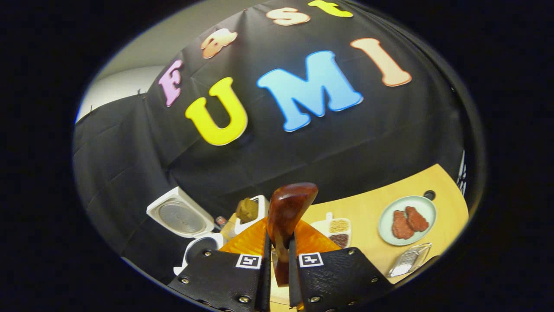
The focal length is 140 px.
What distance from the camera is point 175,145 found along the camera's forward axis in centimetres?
68.9

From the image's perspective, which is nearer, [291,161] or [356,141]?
[356,141]

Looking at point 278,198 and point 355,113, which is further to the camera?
point 355,113

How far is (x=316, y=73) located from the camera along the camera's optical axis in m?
0.42

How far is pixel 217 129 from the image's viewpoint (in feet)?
1.91

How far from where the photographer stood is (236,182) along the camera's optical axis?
695 millimetres

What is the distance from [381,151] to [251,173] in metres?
0.60

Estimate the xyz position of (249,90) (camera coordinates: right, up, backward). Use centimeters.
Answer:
(-11.9, 31.5, -49.6)

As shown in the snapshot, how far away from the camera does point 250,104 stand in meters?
0.52

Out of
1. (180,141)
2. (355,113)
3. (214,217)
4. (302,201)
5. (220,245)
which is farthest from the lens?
(214,217)

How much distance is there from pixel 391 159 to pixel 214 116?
82.9 centimetres

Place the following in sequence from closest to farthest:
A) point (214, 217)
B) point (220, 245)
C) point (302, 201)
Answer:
point (302, 201) → point (220, 245) → point (214, 217)

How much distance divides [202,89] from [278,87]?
14.93 inches

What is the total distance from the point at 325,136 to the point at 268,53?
0.46m

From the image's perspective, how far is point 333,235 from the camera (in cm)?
35.7

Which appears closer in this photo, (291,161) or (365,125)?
(365,125)

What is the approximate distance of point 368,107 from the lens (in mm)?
419

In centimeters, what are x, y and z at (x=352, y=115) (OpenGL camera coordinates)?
(28.6, 19.0, -45.6)

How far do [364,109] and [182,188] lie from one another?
1160 mm

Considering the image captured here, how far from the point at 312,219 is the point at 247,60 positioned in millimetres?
792

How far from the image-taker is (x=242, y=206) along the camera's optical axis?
0.44m

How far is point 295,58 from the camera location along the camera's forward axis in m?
0.40

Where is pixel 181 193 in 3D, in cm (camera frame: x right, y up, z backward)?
(-31.7, -12.9, -36.1)
